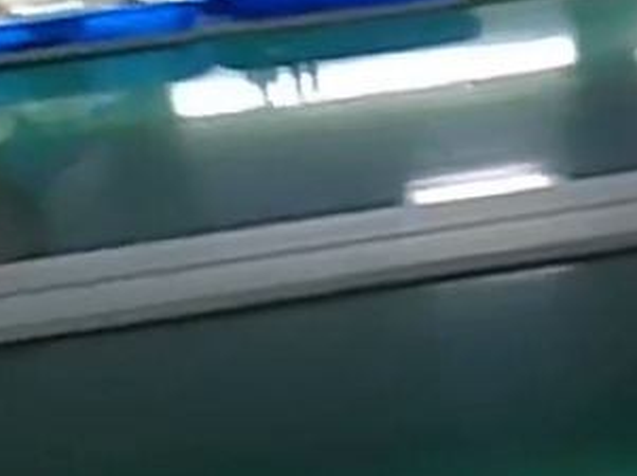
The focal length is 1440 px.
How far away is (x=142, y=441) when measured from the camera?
199.5 cm

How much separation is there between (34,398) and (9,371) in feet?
0.164

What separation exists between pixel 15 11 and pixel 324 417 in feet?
3.088

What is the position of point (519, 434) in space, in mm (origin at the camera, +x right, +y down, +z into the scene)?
(294, 288, 2109)

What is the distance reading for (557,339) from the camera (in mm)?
2077

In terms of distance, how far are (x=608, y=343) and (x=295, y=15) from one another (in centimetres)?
91.3

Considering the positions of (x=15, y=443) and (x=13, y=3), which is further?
(x=15, y=443)

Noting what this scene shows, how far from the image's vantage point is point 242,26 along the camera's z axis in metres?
1.347

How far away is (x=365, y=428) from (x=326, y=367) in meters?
0.104

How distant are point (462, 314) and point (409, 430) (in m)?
0.185

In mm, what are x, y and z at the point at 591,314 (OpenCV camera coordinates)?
(386, 108, 2051)

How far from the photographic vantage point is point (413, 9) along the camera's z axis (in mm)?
1377

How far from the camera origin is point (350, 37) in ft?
4.416

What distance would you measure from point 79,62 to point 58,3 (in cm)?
6.0

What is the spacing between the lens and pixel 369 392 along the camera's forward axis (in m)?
2.076

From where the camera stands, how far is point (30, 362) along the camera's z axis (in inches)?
76.40

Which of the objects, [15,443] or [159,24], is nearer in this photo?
[159,24]

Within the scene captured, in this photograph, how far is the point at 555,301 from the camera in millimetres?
2048

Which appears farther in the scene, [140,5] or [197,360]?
[197,360]

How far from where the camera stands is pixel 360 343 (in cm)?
207.7

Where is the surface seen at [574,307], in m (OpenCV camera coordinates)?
(0.363, 0.099, 2.054)
